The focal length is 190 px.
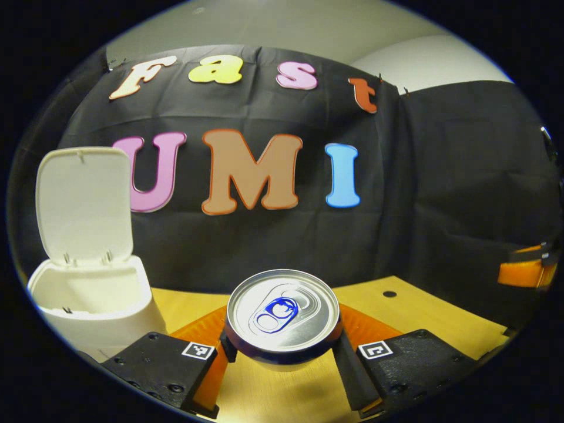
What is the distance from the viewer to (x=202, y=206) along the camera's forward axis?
55.1cm

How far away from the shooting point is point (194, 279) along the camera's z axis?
587mm

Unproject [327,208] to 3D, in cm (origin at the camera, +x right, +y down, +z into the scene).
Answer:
(16.7, -1.1, 66.6)

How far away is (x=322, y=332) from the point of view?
80mm

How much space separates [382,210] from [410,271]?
344 millimetres

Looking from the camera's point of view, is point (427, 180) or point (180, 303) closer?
point (180, 303)

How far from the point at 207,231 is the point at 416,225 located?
819mm

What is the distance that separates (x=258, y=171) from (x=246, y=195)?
0.313 ft

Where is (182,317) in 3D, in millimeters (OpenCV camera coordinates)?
(-287, 342, 392)

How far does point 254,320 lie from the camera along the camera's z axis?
0.088 meters

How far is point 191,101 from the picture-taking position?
1.648 ft

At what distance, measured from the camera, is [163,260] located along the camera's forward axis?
54.2 cm

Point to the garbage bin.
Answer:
(104, 318)

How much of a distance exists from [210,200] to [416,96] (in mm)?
1184

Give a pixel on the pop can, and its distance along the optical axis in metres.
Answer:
[282,318], 0.088 metres

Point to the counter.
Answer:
(438, 325)

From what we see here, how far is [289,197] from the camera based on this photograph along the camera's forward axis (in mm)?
629

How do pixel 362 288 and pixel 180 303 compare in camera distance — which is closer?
pixel 180 303

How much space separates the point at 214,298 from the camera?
527mm
